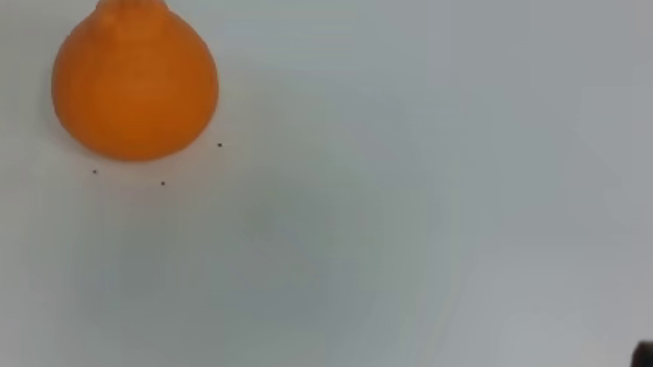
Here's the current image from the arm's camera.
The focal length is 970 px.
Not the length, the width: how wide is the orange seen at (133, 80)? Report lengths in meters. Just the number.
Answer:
0.081
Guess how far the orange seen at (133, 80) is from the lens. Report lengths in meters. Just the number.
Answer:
0.466
